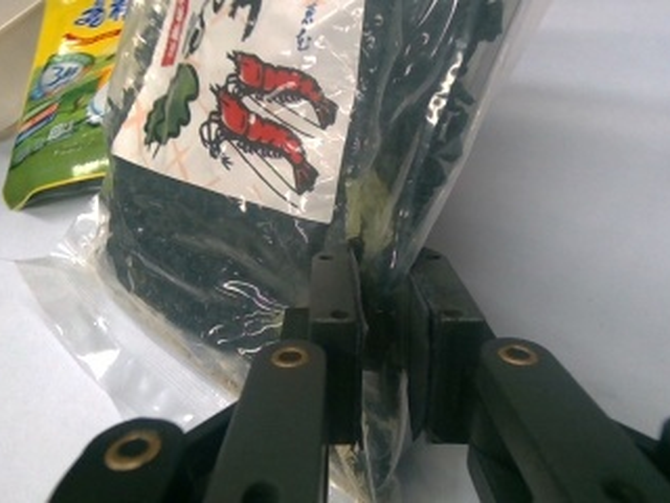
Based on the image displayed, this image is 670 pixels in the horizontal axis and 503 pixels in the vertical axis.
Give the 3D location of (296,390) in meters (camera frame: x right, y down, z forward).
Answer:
(-0.005, 0.018, 0.060)

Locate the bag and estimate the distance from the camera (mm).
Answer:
(239, 158), 127 mm

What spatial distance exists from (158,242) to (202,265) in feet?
0.09

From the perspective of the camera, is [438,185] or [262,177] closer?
[438,185]

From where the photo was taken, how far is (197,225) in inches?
5.58

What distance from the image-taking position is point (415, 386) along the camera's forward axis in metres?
0.08

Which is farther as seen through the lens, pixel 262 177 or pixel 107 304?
pixel 107 304

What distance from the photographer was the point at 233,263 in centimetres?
13.1

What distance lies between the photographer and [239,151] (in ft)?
0.42

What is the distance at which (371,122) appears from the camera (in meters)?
0.10

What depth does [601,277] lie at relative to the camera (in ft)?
0.40

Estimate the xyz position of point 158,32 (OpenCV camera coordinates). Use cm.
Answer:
(-6.4, -7.9, 16.3)

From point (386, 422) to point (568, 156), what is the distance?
11.1cm

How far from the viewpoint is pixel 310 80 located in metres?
0.11

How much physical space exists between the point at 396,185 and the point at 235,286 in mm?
62

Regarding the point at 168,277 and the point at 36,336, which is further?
the point at 36,336

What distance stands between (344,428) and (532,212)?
3.85 inches

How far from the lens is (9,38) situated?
29.6cm
